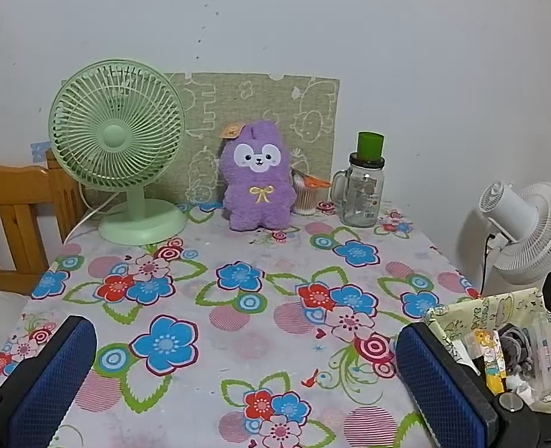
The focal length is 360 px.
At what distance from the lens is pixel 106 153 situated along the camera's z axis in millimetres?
487

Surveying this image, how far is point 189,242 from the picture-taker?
24.94 inches

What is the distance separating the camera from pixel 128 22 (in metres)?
0.60

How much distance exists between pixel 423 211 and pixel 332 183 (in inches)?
11.15

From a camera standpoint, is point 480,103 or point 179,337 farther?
point 480,103

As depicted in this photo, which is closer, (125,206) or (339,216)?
(125,206)

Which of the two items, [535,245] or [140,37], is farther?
[535,245]

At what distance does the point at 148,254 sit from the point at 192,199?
23.4cm

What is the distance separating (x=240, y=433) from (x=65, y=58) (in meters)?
0.73

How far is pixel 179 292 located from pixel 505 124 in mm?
937

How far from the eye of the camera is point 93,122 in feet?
1.52

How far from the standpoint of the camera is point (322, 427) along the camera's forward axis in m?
0.32

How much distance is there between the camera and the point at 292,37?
2.214ft

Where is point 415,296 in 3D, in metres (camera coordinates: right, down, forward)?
(0.219, 0.112, 0.527)

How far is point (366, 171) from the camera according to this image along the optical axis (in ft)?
2.25

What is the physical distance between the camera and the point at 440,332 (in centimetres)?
31.4

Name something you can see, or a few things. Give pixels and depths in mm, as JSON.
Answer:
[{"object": "fluffy purple plush toy", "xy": [258, 175], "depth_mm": 674}]

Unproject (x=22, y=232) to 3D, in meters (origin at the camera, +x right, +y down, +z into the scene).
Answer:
(-0.597, 0.023, 0.710)
